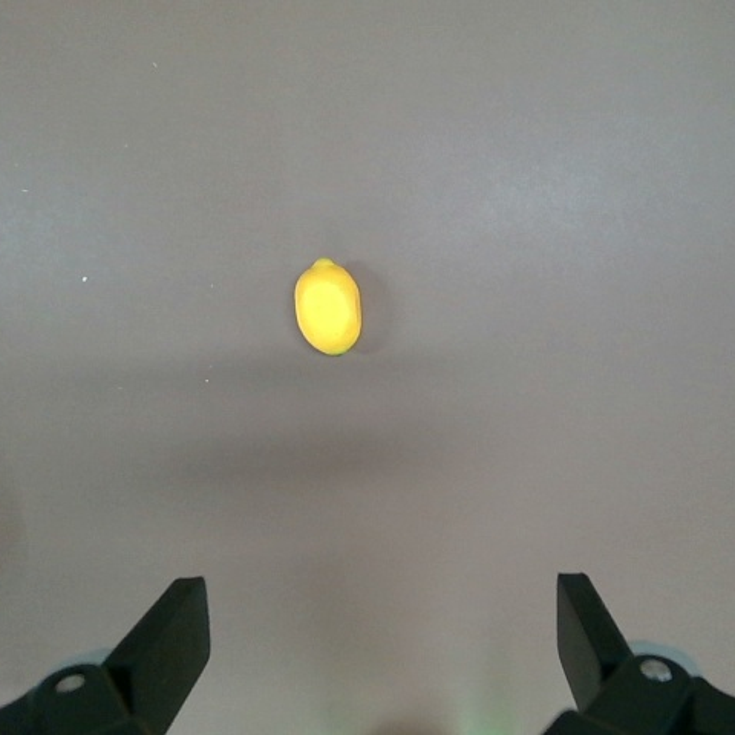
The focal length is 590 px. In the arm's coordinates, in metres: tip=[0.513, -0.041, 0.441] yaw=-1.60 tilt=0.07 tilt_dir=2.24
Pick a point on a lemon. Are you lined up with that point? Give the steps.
Lemon: at (328, 294)
Spot straight below the gripper: (428, 359)
Error right in the picture ~ -0.089 m
Error up in the picture ~ 0.068 m
Picture right, in the arm's axes = (cos(yaw), sin(yaw)) = (cos(-1.60), sin(-1.60)) = (-0.029, -1.000)
Picture up, in the arm's axes = (-sin(yaw), cos(yaw)) = (1.000, -0.029)
Move = error right * picture right + error up * picture up = -0.089 * (-0.029, -1.000) + 0.068 * (1.000, -0.029) = (0.071, 0.087) m
Target = tip + move = (0.513, -0.041) + (0.071, 0.087) = (0.584, 0.046) m
Length of the move = sqrt(0.071**2 + 0.087**2) = 0.112 m
Lined up (within 0.02 m)? 0.112 >= 0.02, so no
